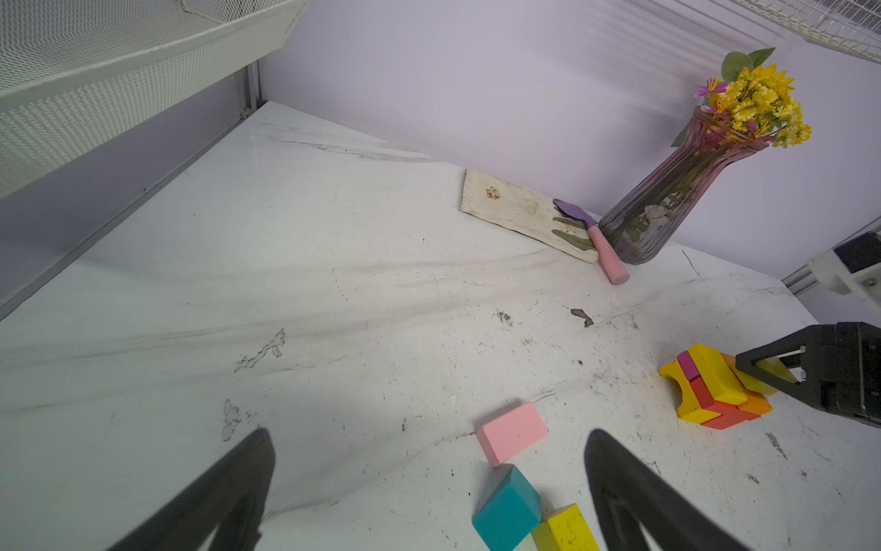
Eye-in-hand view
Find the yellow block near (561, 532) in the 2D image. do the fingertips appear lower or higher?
higher
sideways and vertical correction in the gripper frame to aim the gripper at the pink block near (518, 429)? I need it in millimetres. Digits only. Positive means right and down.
78, 149
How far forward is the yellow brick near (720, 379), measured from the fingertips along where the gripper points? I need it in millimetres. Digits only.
178
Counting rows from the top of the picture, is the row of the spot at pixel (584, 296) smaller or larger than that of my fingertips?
smaller
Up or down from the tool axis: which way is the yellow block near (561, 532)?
down
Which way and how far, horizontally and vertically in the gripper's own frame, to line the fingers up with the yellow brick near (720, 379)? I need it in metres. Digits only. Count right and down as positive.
0.306, 0.152
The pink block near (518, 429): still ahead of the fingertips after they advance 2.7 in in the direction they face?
yes
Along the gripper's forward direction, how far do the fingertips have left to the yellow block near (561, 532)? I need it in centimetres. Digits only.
5.5
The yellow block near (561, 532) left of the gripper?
no
